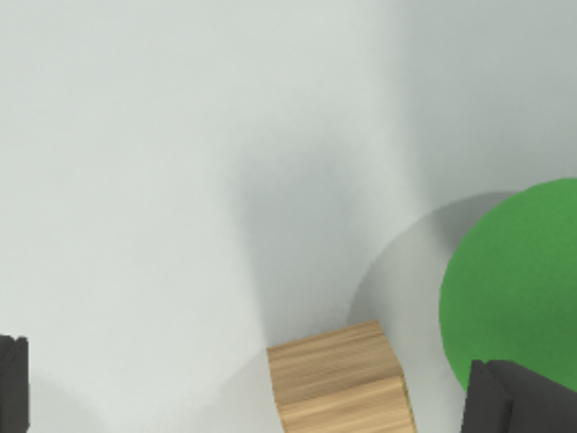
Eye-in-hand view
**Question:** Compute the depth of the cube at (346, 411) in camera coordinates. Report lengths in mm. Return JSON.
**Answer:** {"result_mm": 162}

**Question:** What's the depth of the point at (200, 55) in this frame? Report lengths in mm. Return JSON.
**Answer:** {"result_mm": 166}

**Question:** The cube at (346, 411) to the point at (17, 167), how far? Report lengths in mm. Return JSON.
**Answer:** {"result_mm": 92}

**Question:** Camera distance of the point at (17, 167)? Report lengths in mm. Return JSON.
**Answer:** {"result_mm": 168}

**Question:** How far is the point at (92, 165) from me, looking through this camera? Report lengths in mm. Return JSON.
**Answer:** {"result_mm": 170}

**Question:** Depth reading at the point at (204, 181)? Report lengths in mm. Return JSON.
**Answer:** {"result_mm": 174}

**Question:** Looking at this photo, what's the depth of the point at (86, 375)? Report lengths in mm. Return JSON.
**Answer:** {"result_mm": 184}

